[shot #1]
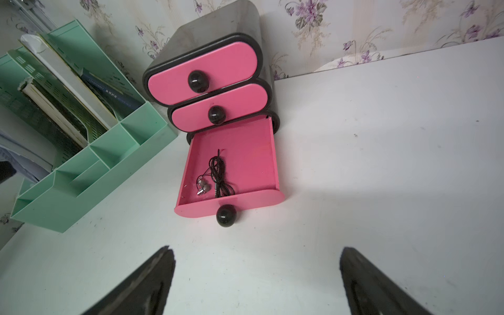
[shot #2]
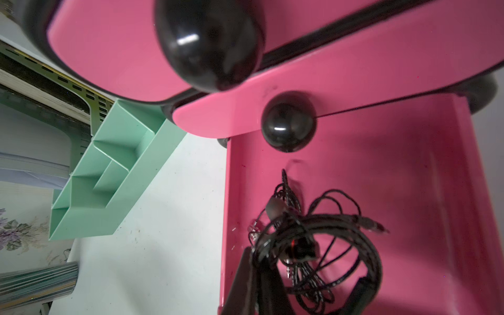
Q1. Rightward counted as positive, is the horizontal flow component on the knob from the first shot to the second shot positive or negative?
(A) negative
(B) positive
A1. B

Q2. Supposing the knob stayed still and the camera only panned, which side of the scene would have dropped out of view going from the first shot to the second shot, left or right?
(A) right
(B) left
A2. A

